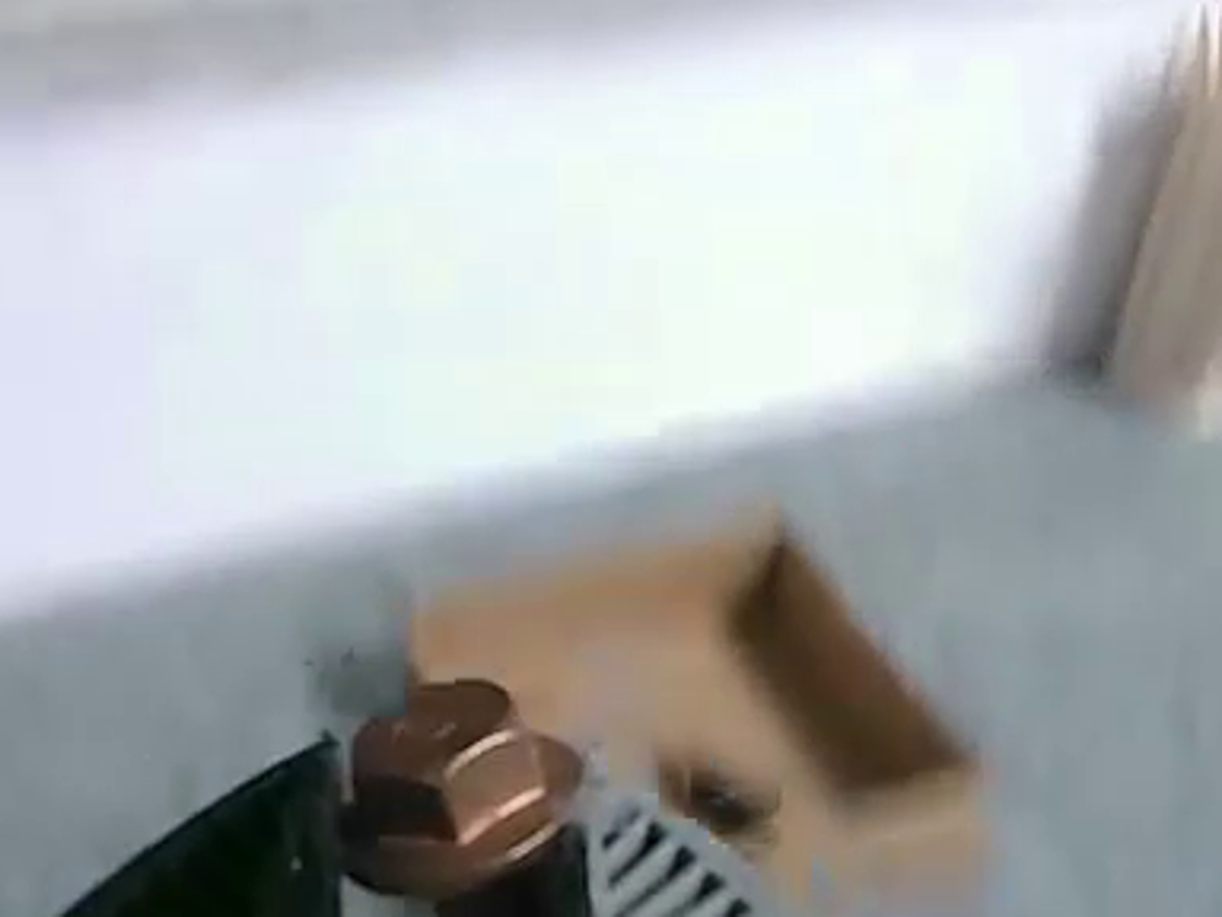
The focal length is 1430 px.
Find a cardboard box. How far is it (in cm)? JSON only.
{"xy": [714, 651], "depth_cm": 57.2}
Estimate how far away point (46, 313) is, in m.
0.511
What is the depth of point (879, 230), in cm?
62.1
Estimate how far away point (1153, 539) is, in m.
0.626
